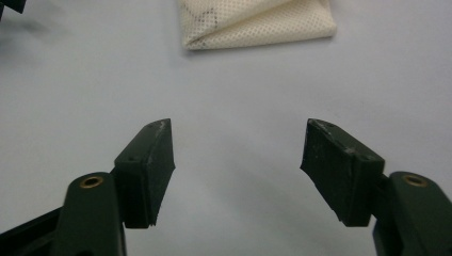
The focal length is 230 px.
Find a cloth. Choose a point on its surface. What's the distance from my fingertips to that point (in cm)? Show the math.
Where the fingertips would meet: at (243, 141), depth ≈ 11.2 cm
Cloth: at (259, 20), depth ≈ 21.3 cm
Ahead = object depth - fingertip depth = 21.3 - 11.2 = 10.1 cm
Right of the fingertips ≈ 2.3 cm
Down from the fingertips ≈ -10.5 cm
Distance = √(ahead² + right² + down²) = √(10.1² + 2.3² + (-10.5)²) = 14.7 cm
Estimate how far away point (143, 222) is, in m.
0.070
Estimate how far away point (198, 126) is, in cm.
17.9
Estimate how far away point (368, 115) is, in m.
0.167
